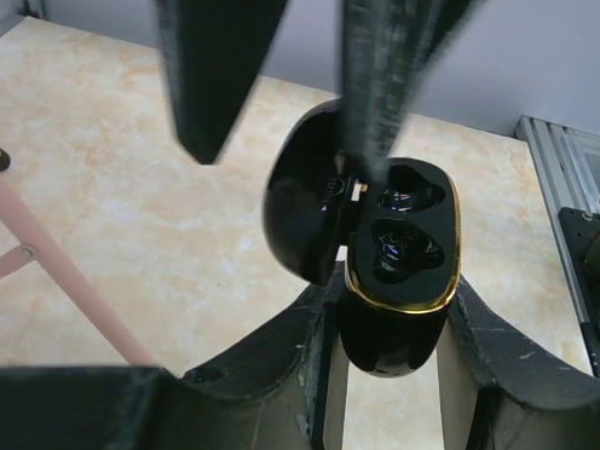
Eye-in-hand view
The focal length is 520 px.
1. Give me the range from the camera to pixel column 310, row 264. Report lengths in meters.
0.12 meters
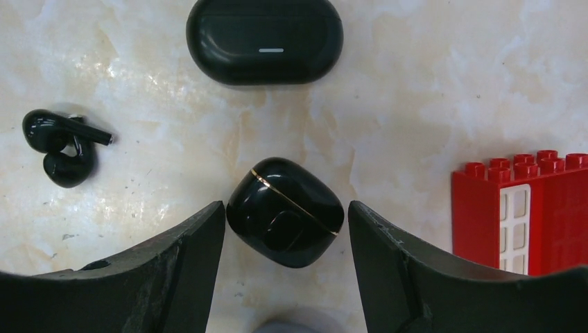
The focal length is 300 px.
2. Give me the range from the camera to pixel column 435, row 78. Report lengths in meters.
0.16 meters
